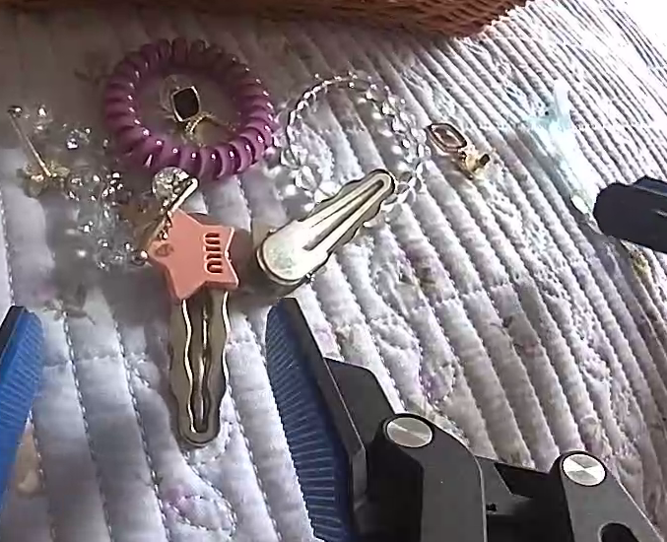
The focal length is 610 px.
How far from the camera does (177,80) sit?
173 mm

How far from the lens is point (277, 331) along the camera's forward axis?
116 mm

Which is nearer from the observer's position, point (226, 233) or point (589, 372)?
point (226, 233)

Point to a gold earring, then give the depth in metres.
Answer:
(455, 149), 0.216 metres

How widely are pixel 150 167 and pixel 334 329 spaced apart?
0.214ft

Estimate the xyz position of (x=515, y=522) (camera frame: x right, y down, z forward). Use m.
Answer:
(0.028, 0.036, 0.079)

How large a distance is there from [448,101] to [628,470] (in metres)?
0.154

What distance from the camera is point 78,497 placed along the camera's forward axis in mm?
106

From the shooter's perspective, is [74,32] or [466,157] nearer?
[74,32]

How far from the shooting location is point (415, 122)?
0.218 m

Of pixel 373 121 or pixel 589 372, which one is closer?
pixel 589 372

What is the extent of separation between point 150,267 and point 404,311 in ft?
0.233

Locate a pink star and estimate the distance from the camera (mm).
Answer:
(204,257), 139 mm

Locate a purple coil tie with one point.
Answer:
[126, 130]

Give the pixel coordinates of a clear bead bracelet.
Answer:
[347, 129]

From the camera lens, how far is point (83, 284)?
13.1 centimetres

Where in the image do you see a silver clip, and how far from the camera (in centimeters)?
(317, 228), 15.9 centimeters

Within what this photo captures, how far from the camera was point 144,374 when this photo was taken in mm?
126

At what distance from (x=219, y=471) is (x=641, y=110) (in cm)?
31.9

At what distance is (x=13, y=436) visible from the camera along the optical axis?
9.0 cm

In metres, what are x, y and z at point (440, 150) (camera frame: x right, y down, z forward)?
(0.040, -0.042, 0.215)

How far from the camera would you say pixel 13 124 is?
0.145 metres
